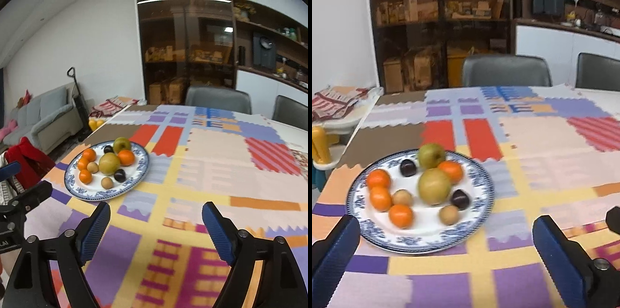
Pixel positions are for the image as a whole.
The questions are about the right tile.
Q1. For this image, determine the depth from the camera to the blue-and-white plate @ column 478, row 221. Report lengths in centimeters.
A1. I'd say 27.4 cm.

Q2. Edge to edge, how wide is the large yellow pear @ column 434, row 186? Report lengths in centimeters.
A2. About 4.6 cm, judging by the image.

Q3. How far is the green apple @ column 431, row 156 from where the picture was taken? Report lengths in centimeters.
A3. Somewhere near 35.4 cm.

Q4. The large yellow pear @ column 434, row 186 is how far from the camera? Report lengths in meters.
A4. The depth is 0.294 m.

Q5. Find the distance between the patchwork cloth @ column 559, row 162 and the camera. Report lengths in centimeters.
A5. 38.7 cm or so.

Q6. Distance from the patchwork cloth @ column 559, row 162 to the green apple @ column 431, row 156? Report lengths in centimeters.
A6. Close to 23.8 cm.

